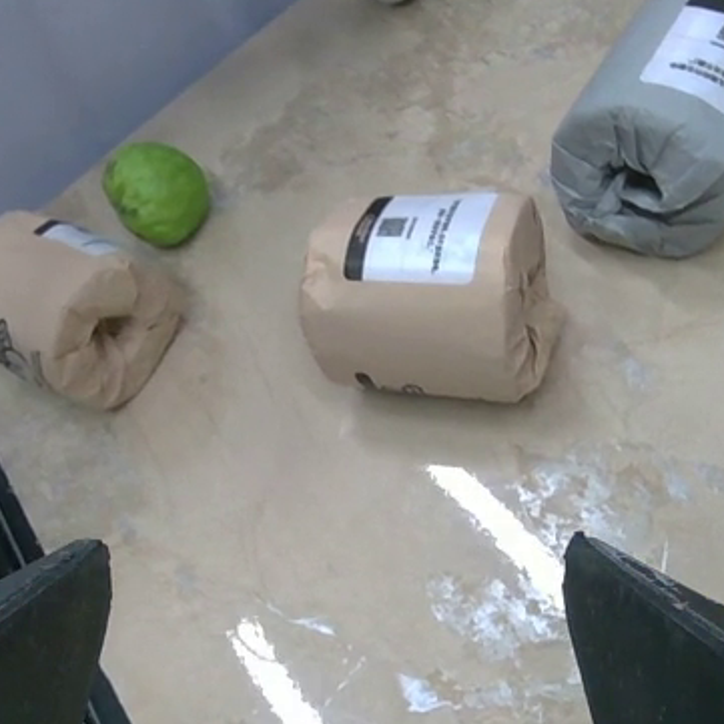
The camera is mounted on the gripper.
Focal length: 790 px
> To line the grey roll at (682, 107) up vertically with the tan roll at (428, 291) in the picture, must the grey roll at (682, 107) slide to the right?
no
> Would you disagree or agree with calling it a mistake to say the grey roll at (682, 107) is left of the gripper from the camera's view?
agree
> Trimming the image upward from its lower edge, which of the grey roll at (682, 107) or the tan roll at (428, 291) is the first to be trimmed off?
the tan roll
